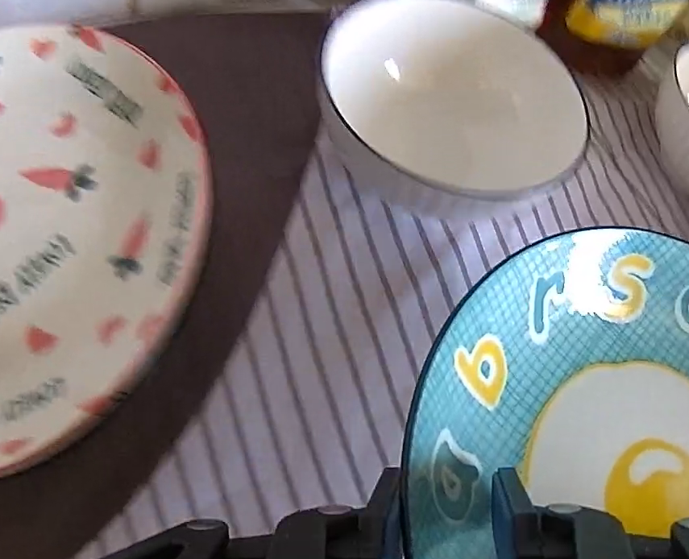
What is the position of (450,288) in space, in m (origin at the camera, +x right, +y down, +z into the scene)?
(0.046, 0.004, 0.260)

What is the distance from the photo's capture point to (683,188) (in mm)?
319

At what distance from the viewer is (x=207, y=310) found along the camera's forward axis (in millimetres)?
234

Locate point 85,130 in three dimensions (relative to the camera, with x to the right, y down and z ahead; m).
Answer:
(-0.113, -0.066, 0.239)

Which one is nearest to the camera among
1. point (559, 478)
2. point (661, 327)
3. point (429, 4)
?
point (559, 478)

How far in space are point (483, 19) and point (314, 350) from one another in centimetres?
17.3

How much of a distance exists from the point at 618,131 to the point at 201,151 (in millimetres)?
252

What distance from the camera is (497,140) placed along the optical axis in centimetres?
27.8

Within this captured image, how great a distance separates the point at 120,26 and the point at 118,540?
25.0cm

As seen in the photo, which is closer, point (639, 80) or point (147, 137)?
point (147, 137)

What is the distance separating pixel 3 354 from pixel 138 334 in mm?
60

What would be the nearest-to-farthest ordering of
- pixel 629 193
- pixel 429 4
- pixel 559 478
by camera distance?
pixel 559 478, pixel 429 4, pixel 629 193

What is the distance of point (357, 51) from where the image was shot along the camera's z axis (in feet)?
0.810

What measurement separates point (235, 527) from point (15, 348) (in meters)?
0.104

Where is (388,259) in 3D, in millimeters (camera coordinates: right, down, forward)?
(19, -9, 260)

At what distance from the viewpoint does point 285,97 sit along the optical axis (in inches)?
11.49

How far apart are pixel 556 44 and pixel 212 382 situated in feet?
0.917

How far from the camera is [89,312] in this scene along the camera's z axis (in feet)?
0.687

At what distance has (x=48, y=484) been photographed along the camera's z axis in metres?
0.192

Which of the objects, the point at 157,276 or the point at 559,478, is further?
the point at 157,276

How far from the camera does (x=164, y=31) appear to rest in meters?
0.297

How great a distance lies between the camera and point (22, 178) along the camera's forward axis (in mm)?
227

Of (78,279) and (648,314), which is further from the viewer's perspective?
(78,279)
